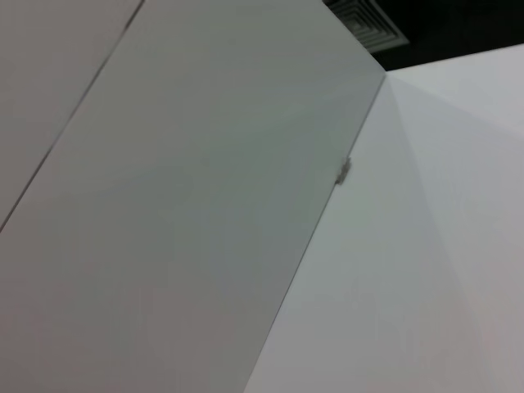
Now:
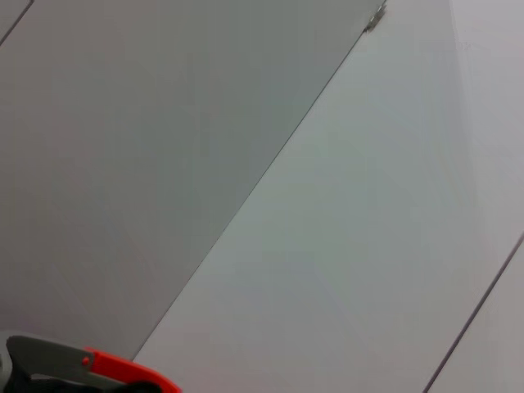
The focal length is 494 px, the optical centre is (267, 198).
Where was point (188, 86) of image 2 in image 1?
[165, 286]
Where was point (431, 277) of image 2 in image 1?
out of view
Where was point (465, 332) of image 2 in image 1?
out of view
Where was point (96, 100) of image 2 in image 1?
[68, 327]
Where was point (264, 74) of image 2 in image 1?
[243, 252]
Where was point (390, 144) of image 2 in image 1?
[386, 306]
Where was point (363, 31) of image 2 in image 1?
[335, 184]
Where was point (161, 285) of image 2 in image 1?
out of view
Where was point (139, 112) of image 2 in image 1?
[116, 326]
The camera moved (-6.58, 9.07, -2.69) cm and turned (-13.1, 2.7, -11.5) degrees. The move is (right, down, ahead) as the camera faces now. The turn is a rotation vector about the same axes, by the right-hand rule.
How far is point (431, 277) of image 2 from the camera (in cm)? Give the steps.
Same point in image 1: out of view, so can't triangulate
Depth ≈ 56.7 cm
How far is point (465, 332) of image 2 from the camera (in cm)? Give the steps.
Same point in image 1: out of view, so can't triangulate
Depth ≈ 52.4 cm
